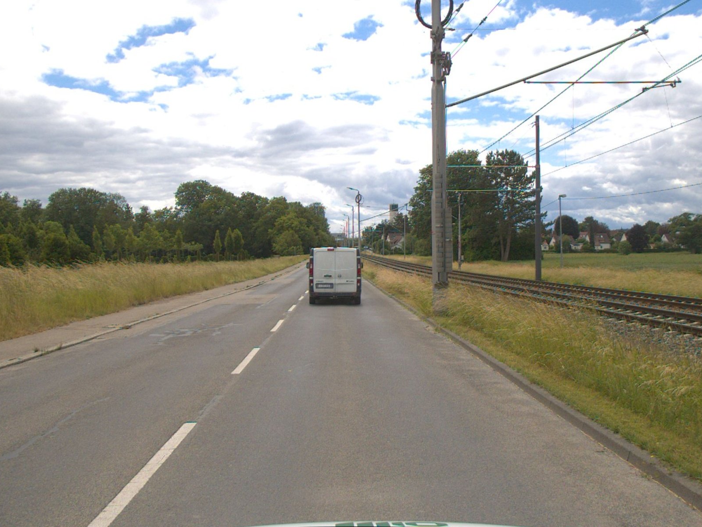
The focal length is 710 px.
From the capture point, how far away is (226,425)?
6.83m

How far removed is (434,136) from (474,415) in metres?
12.4

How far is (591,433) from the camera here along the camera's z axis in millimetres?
6383

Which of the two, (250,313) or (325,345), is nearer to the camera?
(325,345)

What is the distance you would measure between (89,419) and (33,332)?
944 cm

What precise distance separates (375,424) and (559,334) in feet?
11.1

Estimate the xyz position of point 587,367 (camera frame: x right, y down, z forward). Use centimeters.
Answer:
(281, 118, 843)

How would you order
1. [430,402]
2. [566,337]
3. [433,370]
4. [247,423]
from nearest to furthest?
[247,423] < [430,402] < [566,337] < [433,370]

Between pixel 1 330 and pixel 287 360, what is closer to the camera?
pixel 287 360

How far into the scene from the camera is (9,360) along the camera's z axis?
1173cm

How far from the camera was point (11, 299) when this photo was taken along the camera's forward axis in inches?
624

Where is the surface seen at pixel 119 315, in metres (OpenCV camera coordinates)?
(-6.97, 1.50, 21.41)

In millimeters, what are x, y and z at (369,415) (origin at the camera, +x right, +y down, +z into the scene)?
(184, 1466, 7184)

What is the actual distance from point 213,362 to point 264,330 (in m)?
5.19

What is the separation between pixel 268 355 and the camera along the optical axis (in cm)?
1197

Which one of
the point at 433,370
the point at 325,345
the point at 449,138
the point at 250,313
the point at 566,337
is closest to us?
the point at 566,337

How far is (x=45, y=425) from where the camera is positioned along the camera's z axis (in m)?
7.07

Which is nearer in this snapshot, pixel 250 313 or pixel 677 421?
pixel 677 421

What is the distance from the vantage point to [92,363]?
11.5 m

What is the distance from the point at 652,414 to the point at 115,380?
6.73m

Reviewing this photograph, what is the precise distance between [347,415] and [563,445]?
7.24 feet

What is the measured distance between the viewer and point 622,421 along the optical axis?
6.25m

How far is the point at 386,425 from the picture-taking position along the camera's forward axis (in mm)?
6835
